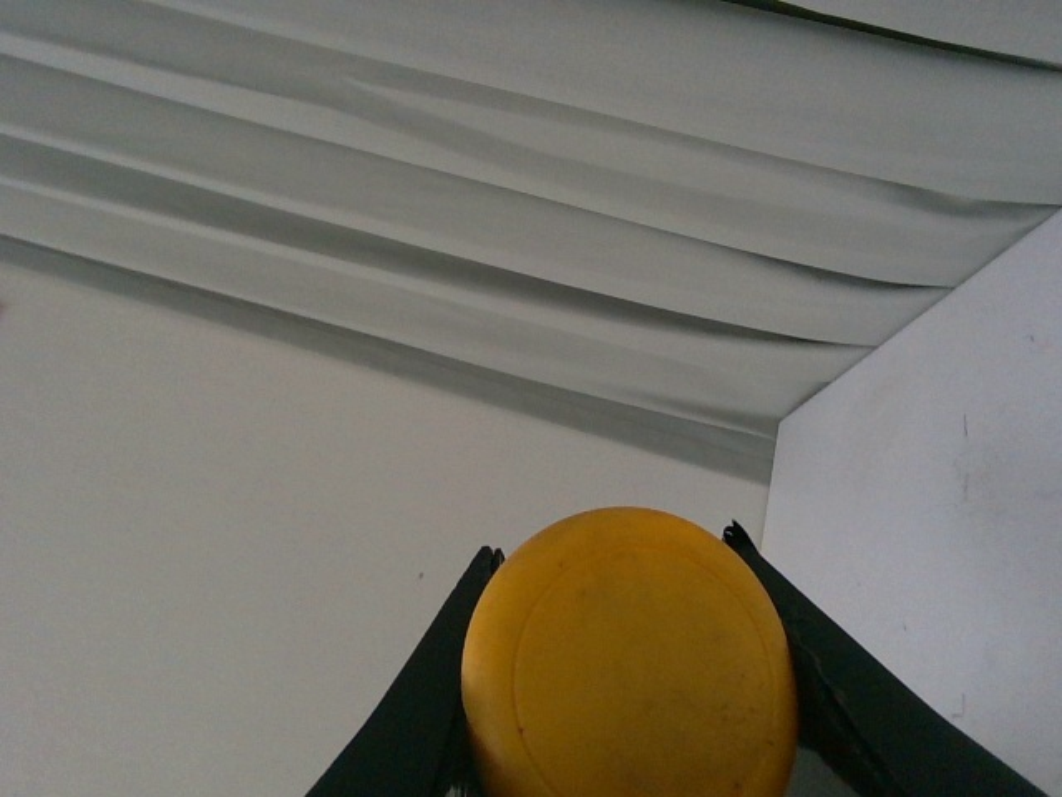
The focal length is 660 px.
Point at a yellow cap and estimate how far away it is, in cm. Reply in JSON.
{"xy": [624, 671], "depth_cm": 6.9}
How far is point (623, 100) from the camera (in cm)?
42.1
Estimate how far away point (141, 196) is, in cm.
68.7
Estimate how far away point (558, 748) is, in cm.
6.5
